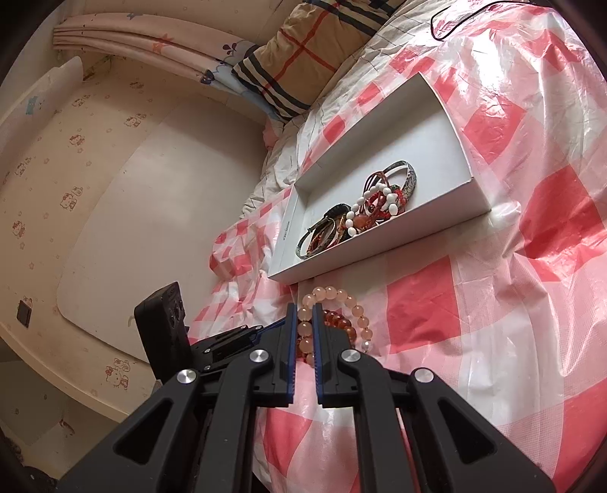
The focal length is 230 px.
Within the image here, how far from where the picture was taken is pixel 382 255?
19.4 cm

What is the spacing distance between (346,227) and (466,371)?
180mm

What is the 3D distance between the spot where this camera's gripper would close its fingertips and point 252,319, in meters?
0.270

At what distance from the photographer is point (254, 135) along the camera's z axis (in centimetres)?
114.6

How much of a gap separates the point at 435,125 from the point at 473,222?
4.94 inches

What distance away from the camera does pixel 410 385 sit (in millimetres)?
62

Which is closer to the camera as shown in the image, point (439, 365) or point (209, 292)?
point (439, 365)

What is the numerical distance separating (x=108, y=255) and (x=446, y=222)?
970mm

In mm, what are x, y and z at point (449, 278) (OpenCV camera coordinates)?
(90, 15, 125)

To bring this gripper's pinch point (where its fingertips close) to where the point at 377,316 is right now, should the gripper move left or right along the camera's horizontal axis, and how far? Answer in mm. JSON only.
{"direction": "right", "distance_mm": 54}

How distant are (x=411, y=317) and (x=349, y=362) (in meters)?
0.086

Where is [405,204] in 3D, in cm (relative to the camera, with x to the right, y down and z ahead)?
(8.8, -4.3, 18.8)

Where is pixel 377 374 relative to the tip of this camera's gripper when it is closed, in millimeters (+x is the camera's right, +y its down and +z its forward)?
(22, 2, -63)

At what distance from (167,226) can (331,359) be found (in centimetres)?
91.9

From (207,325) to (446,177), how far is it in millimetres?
607

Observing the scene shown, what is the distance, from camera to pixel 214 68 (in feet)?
2.435

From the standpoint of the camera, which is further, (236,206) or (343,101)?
(236,206)

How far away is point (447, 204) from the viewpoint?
0.125 m

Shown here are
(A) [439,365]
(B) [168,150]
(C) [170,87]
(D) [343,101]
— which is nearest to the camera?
(A) [439,365]

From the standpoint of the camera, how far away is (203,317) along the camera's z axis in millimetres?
610

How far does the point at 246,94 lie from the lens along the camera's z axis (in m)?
0.835

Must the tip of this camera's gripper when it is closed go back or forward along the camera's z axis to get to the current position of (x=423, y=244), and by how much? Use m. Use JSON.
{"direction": "forward", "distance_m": 0.029}

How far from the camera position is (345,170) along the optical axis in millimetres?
321

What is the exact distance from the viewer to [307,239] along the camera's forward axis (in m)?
0.348

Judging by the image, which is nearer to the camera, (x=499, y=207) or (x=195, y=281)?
(x=499, y=207)

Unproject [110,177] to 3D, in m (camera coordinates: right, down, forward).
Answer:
(-0.837, -0.332, 0.703)

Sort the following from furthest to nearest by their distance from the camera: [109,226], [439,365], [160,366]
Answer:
[109,226]
[160,366]
[439,365]
